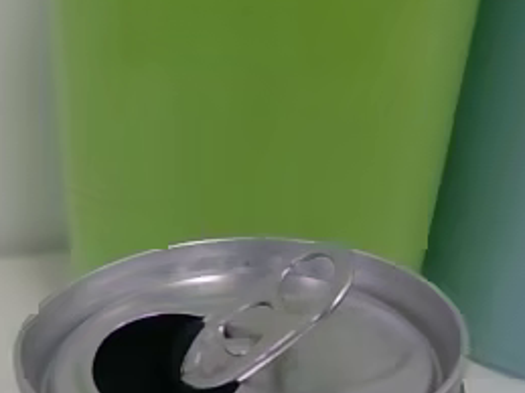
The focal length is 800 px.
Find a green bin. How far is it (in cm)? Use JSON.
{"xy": [215, 21], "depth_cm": 23.4}
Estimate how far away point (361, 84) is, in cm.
24.8
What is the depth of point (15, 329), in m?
0.386
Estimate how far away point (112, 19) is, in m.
0.244
